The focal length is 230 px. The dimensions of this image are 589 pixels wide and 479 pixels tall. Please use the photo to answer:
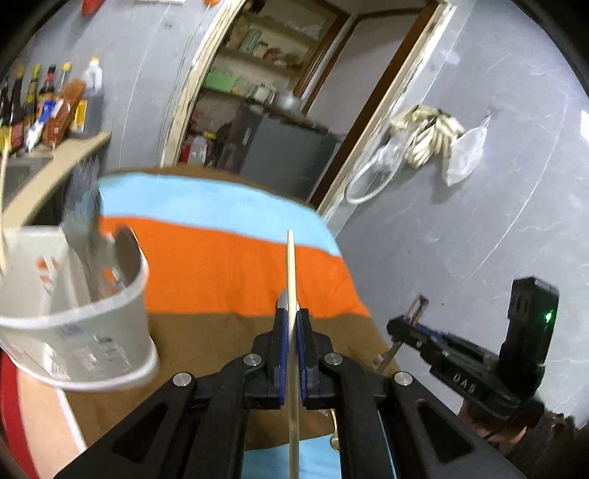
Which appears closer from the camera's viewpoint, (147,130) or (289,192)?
(147,130)

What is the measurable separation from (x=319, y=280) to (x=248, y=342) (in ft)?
0.605

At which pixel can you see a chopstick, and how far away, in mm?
(291, 265), 144 mm

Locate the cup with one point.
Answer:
[91, 331]

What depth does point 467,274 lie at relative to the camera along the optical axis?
568 mm

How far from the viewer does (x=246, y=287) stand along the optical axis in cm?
29.8

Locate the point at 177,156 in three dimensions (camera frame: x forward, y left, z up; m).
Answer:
(0.664, 0.397, 0.352)

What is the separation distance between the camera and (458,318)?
574 millimetres

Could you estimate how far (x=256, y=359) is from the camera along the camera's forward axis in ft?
0.261

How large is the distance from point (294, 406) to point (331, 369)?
0.151ft

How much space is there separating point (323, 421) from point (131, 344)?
20.0 cm

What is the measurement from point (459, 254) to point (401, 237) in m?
0.259

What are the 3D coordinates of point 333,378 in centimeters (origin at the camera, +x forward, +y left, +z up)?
(7.2, -1.5, -4.4)

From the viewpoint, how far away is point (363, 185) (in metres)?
0.948

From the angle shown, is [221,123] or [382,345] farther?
[221,123]

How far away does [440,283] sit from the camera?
652 mm

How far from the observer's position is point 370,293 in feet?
3.049

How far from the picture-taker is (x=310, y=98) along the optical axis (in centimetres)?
155.3

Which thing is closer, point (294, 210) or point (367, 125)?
point (294, 210)
